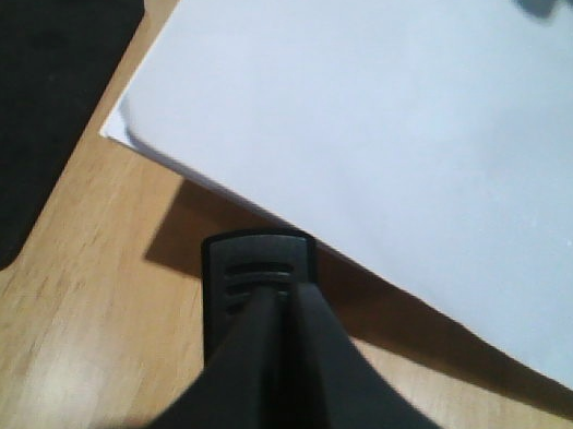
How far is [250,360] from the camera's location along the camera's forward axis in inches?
3.38

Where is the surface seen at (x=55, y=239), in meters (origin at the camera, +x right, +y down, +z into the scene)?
(-0.101, 0.011, 0.238)

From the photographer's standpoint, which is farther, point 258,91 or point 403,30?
point 403,30

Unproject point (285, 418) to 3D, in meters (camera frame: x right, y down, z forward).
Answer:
(0.000, 0.038, 0.103)

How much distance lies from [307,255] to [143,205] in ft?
0.423

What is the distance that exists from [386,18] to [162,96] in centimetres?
11.8

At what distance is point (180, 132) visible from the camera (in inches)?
7.69

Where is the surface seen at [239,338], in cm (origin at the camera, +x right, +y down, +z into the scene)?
(-0.8, 2.1, 9.3)

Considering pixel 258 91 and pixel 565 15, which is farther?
pixel 565 15

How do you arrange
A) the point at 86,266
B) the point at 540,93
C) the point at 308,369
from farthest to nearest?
1. the point at 540,93
2. the point at 86,266
3. the point at 308,369

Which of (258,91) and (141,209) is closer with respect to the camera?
(258,91)

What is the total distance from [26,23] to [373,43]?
183 millimetres

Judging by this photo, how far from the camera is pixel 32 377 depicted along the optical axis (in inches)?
8.48

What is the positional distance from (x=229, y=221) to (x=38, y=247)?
3.27 inches

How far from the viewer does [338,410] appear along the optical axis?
73 millimetres

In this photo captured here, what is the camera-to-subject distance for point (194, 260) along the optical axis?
0.234 m

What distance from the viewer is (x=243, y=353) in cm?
8.8

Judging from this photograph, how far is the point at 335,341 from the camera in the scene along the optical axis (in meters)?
0.093

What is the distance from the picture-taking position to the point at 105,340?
0.220m

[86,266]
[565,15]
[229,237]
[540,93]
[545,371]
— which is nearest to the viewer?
[229,237]

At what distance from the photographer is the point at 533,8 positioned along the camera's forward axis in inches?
10.83

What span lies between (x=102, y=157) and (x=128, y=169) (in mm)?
14

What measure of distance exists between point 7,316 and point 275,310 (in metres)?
0.167
